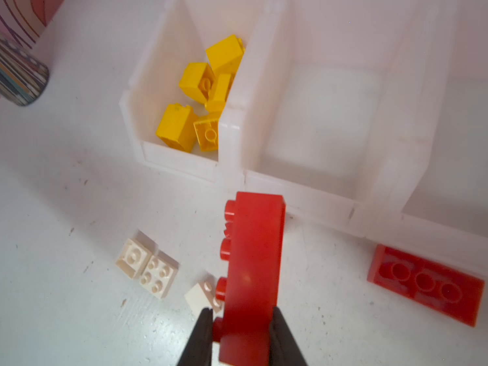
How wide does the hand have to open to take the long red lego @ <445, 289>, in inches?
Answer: 1.2
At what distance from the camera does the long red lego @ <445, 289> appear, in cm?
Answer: 16.1
